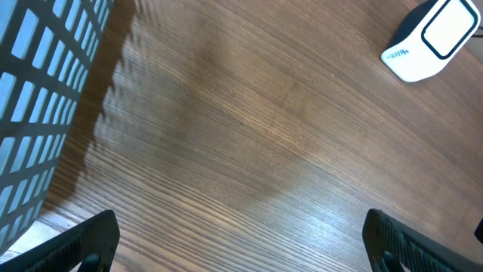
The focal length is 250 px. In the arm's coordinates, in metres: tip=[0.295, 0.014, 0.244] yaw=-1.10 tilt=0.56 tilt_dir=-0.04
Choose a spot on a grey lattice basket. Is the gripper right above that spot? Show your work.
Grey lattice basket: at (50, 29)
Where the gripper would land: (187, 164)
Error right in the image: about -0.102 m
Error up in the image: about 0.104 m
Image right, in the arm's axes = (cos(yaw), sin(yaw)) = (cos(-1.10), sin(-1.10)) = (0.454, -0.891)
Image up, in the arm's axes = (-sin(yaw), cos(yaw)) = (0.891, 0.454)
Move = error right * image right + error up * image up = -0.102 * (0.454, -0.891) + 0.104 * (0.891, 0.454) = (0.046, 0.138) m
New position = tip + move = (0.295, 0.014) + (0.046, 0.138) = (0.341, 0.152) m
Length of the move = sqrt(0.046^2 + 0.138^2) = 0.145 m
Lined up (within 0.02 m)? 0.145 >= 0.02, so no
